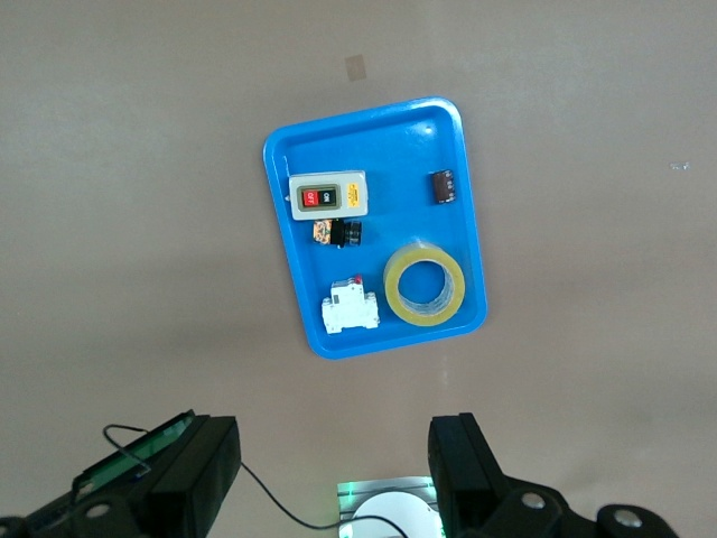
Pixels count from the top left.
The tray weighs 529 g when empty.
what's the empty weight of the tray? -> The tray weighs 529 g empty.
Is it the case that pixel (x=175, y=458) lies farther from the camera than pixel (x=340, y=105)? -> no
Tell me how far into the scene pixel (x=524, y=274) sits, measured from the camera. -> roughly 64.4 centimeters
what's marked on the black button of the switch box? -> The black button is marked ON in white letters.
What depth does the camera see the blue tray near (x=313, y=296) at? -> roughly 62.3 centimeters
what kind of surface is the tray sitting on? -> It's on a plain, smooth, greyish-beige surface.
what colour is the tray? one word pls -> Blue
